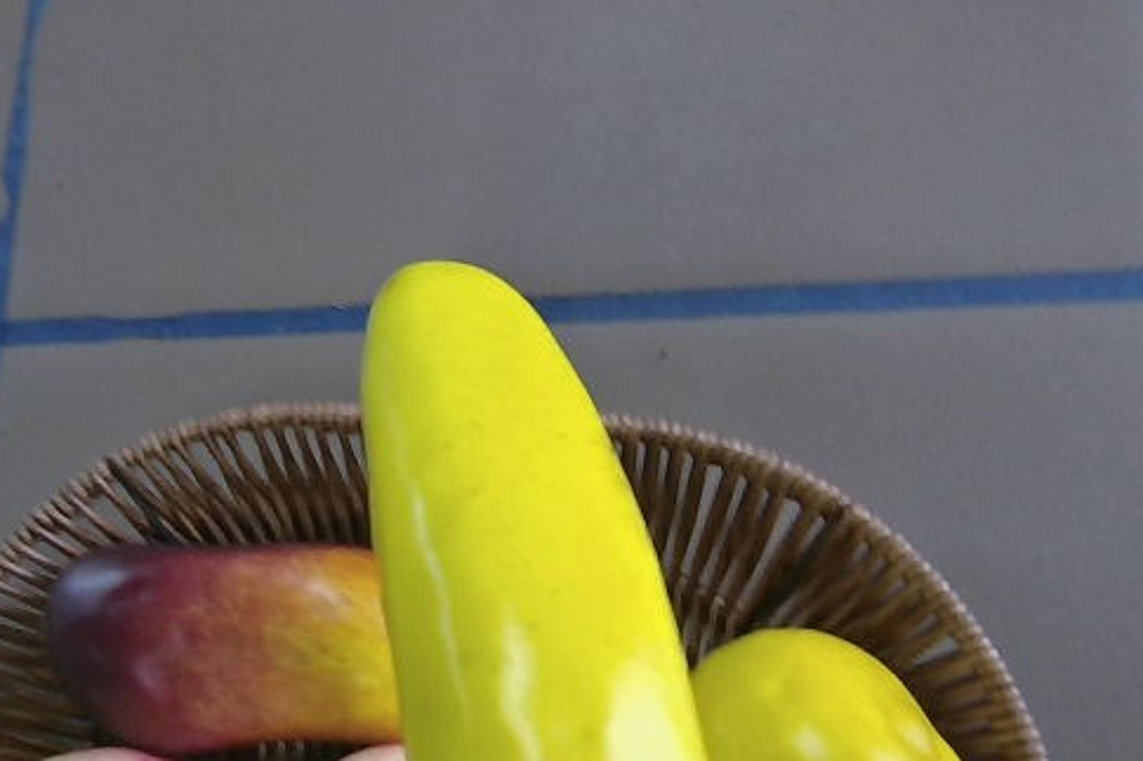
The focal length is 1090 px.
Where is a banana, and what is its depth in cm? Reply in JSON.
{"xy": [550, 731], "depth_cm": 10.8}
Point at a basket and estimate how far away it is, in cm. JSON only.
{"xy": [764, 547], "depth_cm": 30.4}
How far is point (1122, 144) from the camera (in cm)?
33.9
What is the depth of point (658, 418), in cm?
34.5
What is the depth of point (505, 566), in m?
0.12
